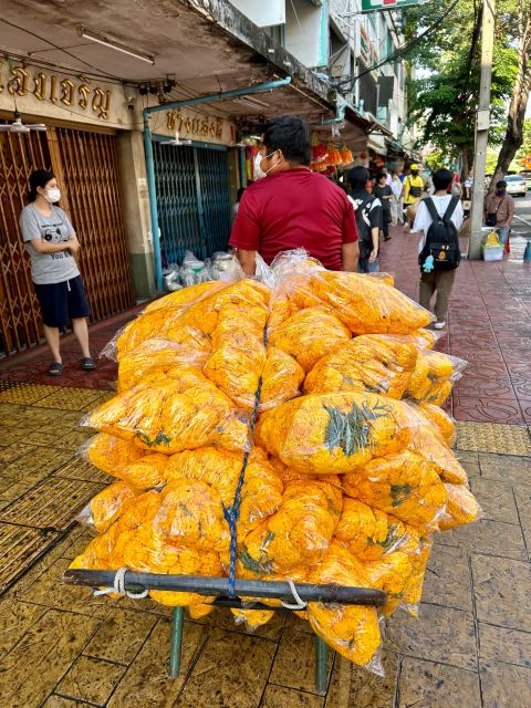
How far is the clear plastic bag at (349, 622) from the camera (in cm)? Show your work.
Opposite edges: (334, 541), (370, 670)
True size ≈ 39.6 cm
Apparent size = √((370 − 334)² + (670 − 541)²) = 134 px
Focal length ≈ 500 px
Distance from the camera = focal length × true size ÷ apparent size = 500 × 39.6 ÷ 134 = 147.8 cm
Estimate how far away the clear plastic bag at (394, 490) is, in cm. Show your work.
Opposite edges: (342, 476), (437, 522)
True size ≈ 33.8 cm
Apparent size = √((437 − 342)² + (522 − 476)²) = 106 px
Distance from the camera = focal length × true size ÷ apparent size = 500 × 33.8 ÷ 106 = 159.4 cm
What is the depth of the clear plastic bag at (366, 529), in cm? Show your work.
Opposite edges: (340, 515), (401, 543)
True size ≈ 21.3 cm
Apparent size = √((401 − 340)² + (543 − 515)²) = 67 px
Distance from the camera = focal length × true size ÷ apparent size = 500 × 21.3 ÷ 67 = 159.0 cm
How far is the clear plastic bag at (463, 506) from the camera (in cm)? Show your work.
Opposite edges: (448, 483), (448, 530)
True size ≈ 17.4 cm
Apparent size = 530 − 483 = 47 px
Distance from the camera = focal length × true size ÷ apparent size = 500 × 17.4 ÷ 47 = 185.1 cm
